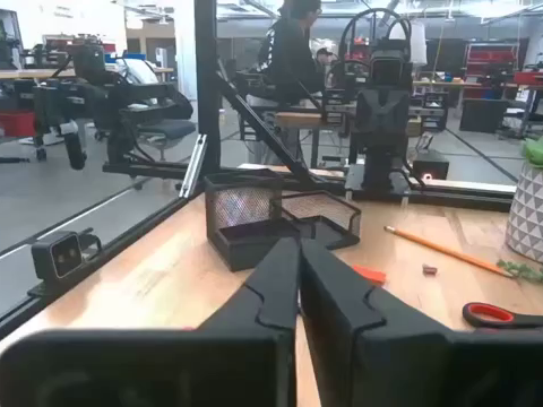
(1) Give the two-axis move, ignoring depth, that centers the gripper on the red-handled scissors near (503,320).
Solution: Right 24.1 cm / down 19.2 cm.
(2) how far away is the red-handled scissors near (503,320) from the camera in this shot
Solution: About 37.9 cm.
